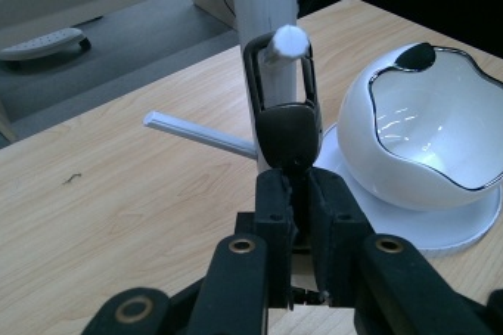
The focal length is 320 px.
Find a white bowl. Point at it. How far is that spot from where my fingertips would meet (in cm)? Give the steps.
Where the fingertips would meet: pixel (291, 198), depth ≈ 11.4 cm
White bowl: pixel (429, 117), depth ≈ 29.2 cm
Ahead = object depth - fingertip depth = 29.2 - 11.4 = 17.8 cm
Right of the fingertips ≈ 14.2 cm
Down from the fingertips ≈ -6.3 cm
Total distance = √(ahead² + right² + down²) = √(17.8² + 14.2² + (-6.3)²) = 23.6 cm
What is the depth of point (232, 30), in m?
1.70
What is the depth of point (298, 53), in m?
0.08
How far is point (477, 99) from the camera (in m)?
0.27
